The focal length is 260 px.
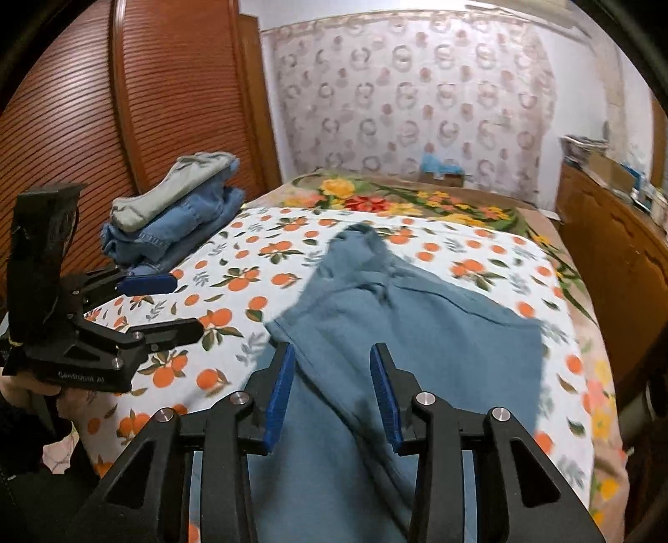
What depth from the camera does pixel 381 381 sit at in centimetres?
9.2

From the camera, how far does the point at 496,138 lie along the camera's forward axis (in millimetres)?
1363

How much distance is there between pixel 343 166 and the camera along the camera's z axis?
2047 millimetres

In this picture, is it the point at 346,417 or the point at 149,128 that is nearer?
the point at 346,417

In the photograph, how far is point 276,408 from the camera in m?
0.08

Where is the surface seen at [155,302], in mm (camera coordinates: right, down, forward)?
(-228, 20, 283)

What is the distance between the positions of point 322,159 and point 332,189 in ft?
3.42

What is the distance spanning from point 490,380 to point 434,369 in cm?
4.6

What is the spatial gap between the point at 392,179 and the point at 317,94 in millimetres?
1132

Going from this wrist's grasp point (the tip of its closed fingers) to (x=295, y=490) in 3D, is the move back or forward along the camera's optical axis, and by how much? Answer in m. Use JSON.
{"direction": "back", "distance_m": 0.023}

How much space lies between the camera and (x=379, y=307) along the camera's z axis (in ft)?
0.68

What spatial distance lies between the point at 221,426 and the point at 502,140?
211.3 cm

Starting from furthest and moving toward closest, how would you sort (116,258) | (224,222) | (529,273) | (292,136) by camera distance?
(292,136), (224,222), (116,258), (529,273)

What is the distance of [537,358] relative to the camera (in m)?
0.16

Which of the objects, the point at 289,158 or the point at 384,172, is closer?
the point at 384,172

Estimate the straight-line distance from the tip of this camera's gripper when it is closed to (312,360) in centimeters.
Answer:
3.7

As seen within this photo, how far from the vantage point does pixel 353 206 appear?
111.2cm

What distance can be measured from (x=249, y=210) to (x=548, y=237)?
1130mm

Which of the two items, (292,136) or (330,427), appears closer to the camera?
(330,427)

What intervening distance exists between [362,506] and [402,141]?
2.10 metres

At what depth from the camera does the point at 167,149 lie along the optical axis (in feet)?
2.54

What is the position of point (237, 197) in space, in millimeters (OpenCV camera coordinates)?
(-174, -167, 447)

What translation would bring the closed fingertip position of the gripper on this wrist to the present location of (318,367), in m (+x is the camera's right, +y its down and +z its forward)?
(-0.009, 0.014, 0.029)

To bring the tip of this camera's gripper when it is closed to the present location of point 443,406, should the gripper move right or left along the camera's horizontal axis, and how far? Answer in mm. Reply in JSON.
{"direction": "right", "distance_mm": 34}

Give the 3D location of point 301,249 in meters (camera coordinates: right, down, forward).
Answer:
(-0.038, -0.047, 0.332)

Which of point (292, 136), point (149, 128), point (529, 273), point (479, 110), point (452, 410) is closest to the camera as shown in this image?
point (452, 410)

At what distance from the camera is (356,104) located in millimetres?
1663
